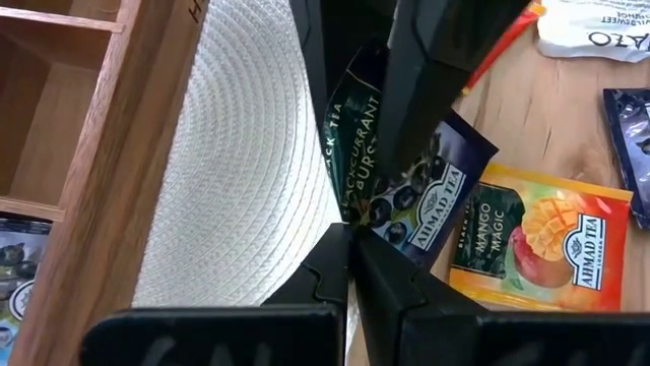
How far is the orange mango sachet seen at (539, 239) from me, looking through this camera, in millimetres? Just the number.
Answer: 154
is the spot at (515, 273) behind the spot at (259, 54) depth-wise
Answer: No.
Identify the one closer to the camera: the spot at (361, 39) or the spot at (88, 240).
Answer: spot at (361, 39)
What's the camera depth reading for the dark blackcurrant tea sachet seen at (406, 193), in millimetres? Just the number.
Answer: 116
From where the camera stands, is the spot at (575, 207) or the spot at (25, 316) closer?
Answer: spot at (25, 316)
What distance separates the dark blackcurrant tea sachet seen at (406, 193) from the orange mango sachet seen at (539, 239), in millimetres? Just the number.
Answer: 85
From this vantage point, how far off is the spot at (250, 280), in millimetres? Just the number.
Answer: 159
